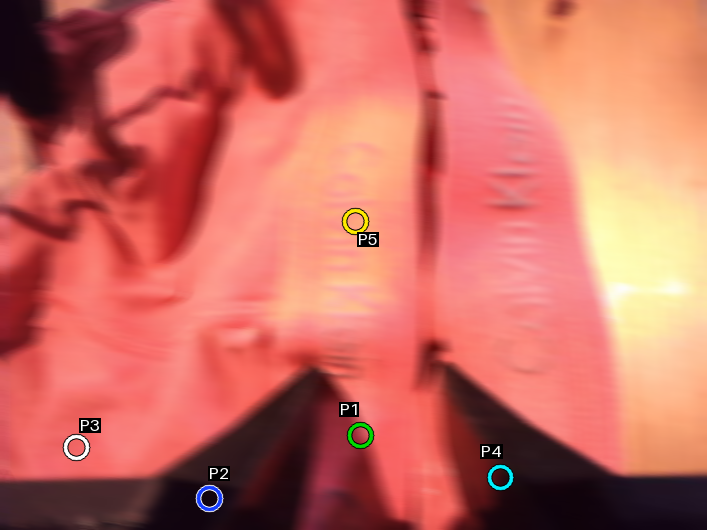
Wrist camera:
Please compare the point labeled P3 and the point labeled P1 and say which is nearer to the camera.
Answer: the point labeled P1
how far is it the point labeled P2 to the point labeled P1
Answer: 59 mm
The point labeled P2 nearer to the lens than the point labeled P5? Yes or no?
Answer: yes
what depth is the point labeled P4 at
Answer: 85 mm
